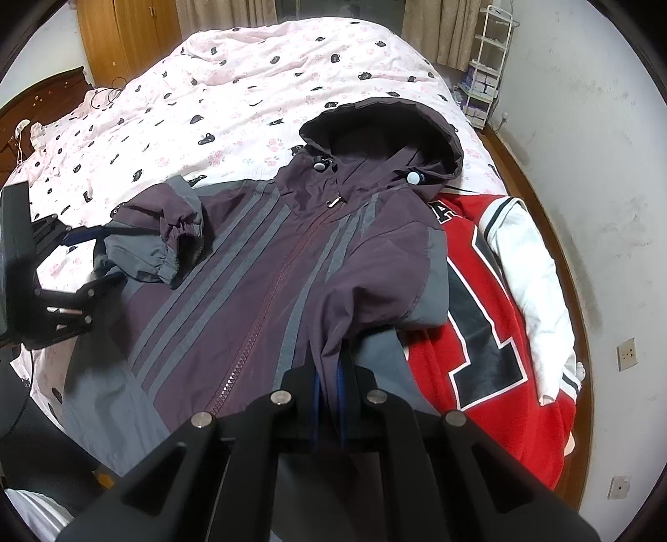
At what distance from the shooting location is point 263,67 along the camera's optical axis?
514mm

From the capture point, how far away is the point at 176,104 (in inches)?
22.13

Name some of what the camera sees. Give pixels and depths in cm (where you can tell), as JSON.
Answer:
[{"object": "bed", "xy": [259, 96], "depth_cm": 46.2}, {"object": "hooded jacket", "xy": [267, 259]}]

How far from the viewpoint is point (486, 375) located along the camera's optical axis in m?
0.13

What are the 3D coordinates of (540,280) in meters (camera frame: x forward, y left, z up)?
(0.167, -0.188, 0.001)

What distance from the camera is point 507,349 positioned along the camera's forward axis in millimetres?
129

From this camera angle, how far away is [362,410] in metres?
0.07

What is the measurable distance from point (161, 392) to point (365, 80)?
2.212 feet

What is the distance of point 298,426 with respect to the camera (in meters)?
0.07

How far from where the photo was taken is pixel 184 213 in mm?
177

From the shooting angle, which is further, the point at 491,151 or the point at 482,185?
the point at 491,151

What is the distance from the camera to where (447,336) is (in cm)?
14.0

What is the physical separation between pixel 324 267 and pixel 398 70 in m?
0.63

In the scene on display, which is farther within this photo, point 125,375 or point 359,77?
point 359,77

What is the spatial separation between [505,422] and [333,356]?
0.12m

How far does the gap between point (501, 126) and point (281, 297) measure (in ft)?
6.03

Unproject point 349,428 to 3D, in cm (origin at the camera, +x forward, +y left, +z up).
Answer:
(6.5, -0.7, -4.2)

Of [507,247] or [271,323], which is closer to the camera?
[271,323]
